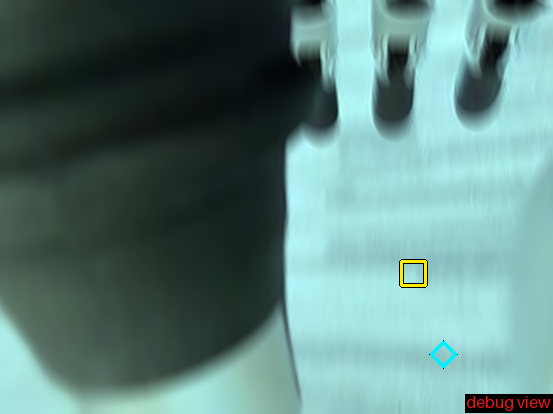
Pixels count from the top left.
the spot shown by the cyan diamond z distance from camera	61cm
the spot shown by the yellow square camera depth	64cm
